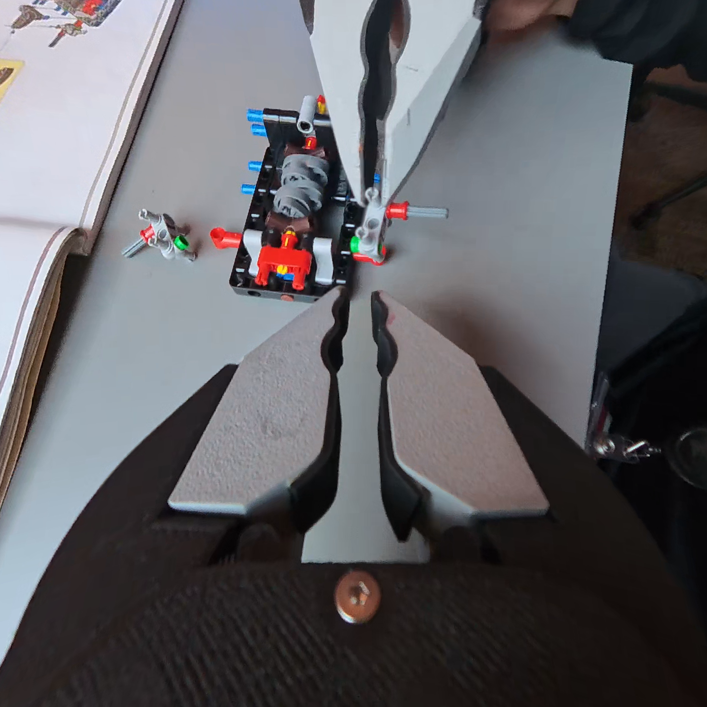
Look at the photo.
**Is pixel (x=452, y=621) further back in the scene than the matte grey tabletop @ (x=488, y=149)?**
no

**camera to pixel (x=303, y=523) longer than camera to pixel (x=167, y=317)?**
no

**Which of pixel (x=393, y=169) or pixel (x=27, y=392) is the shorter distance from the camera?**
pixel (x=393, y=169)

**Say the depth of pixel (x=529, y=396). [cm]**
17.4 centimeters

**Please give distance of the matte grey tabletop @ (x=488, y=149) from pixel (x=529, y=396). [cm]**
14.0 centimeters

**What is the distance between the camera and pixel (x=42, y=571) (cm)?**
16.1 centimeters

